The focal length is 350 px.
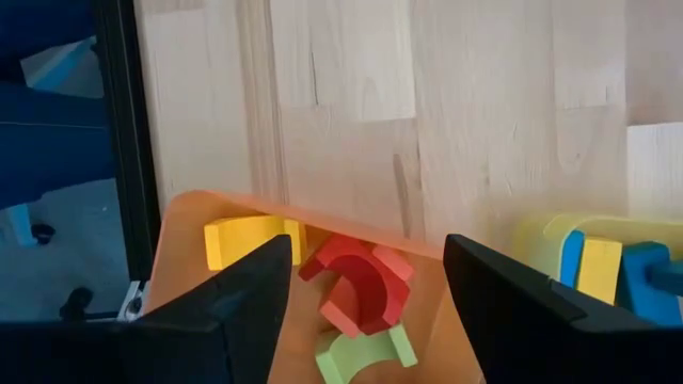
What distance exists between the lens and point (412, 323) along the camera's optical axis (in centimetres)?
25.2

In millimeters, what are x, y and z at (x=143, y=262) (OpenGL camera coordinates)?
(-144, -53, -254)

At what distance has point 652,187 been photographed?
23.5 centimetres

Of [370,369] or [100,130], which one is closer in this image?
[370,369]

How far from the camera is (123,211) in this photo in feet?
0.82

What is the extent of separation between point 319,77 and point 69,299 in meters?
1.27

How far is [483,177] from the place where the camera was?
23.9cm

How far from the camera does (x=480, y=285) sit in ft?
0.29

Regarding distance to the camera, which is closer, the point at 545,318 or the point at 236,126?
the point at 545,318

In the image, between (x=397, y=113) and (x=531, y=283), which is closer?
(x=531, y=283)

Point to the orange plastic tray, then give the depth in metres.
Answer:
(188, 230), 0.204 metres

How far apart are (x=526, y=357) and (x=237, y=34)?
0.802ft

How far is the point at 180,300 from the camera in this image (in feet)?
0.21

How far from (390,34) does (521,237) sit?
16.2 cm

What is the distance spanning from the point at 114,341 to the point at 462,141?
235mm

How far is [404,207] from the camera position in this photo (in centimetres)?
24.4

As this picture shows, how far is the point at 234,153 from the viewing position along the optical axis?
24.6 cm

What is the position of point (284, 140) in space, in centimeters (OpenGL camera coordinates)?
(-3.9, 3.6, -24.3)
